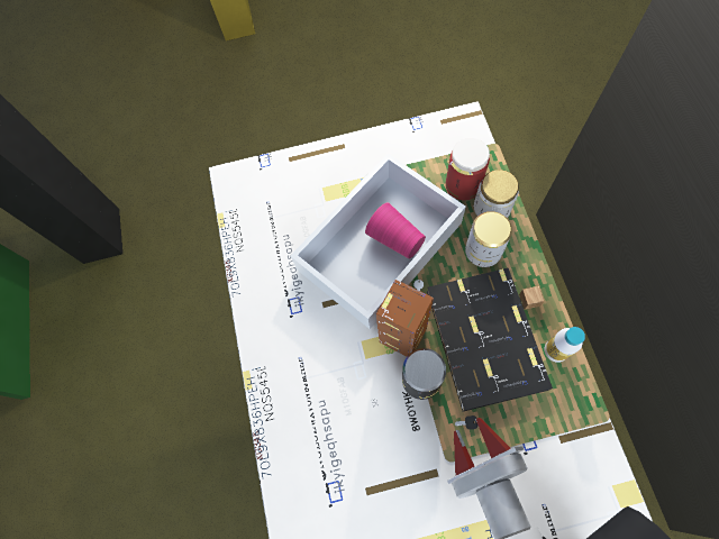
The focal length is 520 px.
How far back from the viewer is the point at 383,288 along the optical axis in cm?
106.2

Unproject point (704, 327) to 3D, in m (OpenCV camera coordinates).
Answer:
(0.770, 0.129, 1.166)

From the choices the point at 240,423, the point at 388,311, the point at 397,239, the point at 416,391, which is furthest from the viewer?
the point at 240,423

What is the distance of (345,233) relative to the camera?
111.2cm

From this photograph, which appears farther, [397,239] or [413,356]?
[397,239]

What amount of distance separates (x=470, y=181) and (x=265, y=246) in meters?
0.447

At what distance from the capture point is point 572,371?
98.1 cm

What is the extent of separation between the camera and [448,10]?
235.0 centimetres

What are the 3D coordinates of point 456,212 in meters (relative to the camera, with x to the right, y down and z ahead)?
(0.192, -0.112, 1.033)

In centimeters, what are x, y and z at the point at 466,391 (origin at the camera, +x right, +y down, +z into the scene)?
(19.6, 22.2, 95.5)

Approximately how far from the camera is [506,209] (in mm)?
1044

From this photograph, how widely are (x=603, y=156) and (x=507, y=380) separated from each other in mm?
771

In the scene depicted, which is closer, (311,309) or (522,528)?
(522,528)

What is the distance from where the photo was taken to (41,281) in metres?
1.984

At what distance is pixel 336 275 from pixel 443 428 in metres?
0.364

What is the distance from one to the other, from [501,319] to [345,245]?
0.350 metres

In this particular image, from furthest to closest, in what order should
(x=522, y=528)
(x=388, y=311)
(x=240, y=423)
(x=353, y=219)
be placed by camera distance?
(x=240, y=423) → (x=353, y=219) → (x=388, y=311) → (x=522, y=528)

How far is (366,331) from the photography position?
1037 millimetres

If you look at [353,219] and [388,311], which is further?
[353,219]

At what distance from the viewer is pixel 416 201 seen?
1129mm

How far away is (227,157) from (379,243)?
1.254 meters

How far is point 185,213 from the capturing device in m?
2.052

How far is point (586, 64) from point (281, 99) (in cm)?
129.4
